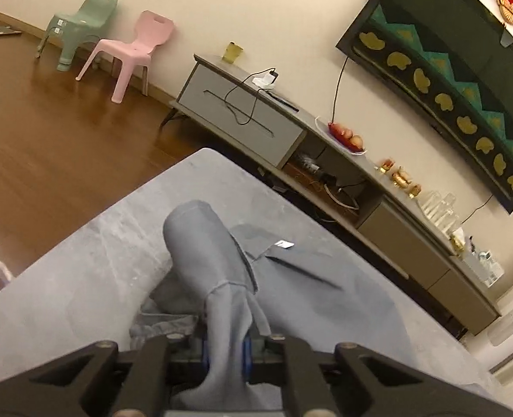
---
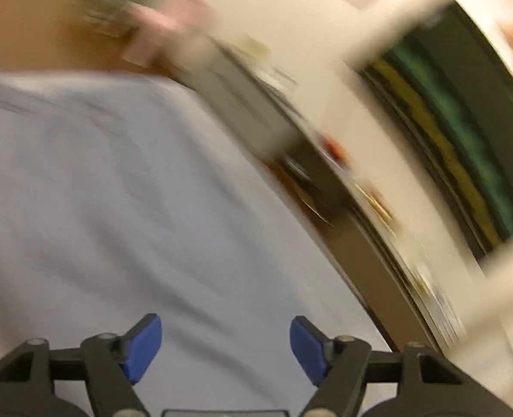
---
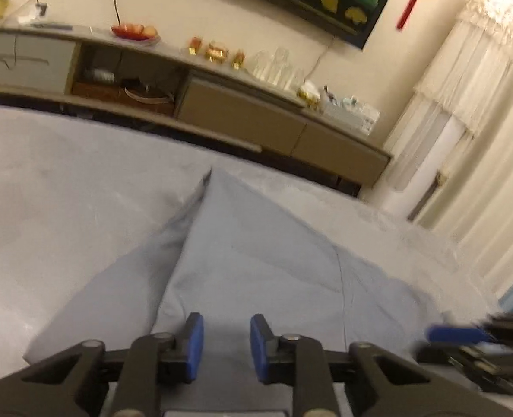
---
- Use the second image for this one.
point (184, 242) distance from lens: 1.1 ft.
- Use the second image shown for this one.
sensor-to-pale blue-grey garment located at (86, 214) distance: 0.8 ft.
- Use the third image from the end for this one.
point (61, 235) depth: 2.6 ft.
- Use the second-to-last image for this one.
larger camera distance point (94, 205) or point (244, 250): Point (244, 250).
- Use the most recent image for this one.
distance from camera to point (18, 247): 0.6 ft.
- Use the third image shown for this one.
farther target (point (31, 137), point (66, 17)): Point (66, 17).
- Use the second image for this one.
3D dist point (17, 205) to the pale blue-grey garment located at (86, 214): 0.2 ft.
